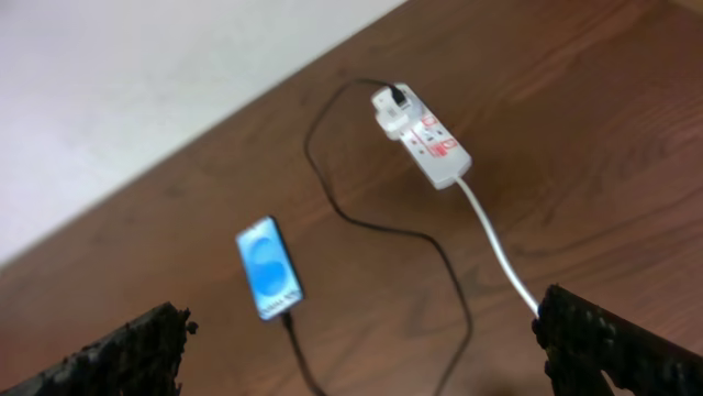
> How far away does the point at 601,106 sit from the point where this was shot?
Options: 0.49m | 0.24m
0.49m
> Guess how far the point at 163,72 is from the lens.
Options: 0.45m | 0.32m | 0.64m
0.64m
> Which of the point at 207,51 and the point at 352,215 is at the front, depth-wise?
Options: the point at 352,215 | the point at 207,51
the point at 352,215
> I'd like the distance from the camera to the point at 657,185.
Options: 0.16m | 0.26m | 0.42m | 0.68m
0.42m
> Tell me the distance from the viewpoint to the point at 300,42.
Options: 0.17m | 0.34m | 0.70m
0.70m
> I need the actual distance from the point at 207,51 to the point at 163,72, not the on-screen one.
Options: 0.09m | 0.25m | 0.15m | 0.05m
0.09m
